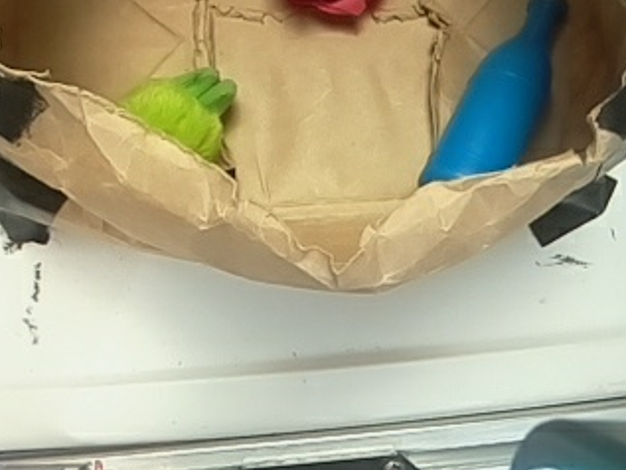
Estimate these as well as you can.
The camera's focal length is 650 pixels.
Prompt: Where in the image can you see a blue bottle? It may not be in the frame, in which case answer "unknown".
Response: x=494, y=107

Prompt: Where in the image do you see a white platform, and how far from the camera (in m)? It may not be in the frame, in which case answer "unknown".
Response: x=235, y=362, 0.283 m

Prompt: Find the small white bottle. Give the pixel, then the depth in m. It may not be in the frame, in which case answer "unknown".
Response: unknown

